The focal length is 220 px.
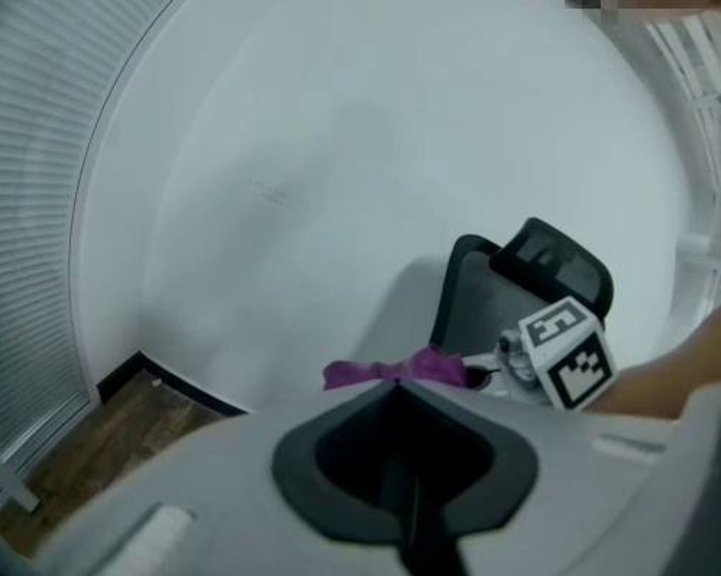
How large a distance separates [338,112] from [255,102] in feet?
0.881

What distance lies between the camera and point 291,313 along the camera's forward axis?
2.224ft

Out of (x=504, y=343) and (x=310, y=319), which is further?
(x=310, y=319)

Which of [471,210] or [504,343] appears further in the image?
[471,210]

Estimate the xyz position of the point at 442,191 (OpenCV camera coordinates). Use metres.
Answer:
(0.252, -0.301, 0.608)

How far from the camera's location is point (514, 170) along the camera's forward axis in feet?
1.947

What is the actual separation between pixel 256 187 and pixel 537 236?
0.815 metres

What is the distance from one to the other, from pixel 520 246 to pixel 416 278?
0.318 m

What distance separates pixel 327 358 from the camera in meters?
0.710

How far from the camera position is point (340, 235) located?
63.0 centimetres

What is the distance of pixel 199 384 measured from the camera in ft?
2.362

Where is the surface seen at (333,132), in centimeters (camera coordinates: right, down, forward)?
(-8.9, -46.1, 55.7)

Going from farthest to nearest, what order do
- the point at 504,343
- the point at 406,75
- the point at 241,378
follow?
the point at 241,378 → the point at 406,75 → the point at 504,343

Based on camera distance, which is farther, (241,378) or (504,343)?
(241,378)

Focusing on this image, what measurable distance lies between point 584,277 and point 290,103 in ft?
3.393

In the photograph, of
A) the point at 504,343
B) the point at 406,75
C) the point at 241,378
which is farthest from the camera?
the point at 241,378

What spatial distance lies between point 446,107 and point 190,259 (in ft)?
3.197

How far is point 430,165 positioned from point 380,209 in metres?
0.215

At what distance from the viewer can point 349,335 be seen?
69.3 centimetres

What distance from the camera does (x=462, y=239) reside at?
57.1 cm

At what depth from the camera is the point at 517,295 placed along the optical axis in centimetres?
49.9

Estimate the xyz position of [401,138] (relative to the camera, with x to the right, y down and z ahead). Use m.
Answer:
(0.118, -0.457, 0.565)

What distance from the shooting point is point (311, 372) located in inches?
28.13
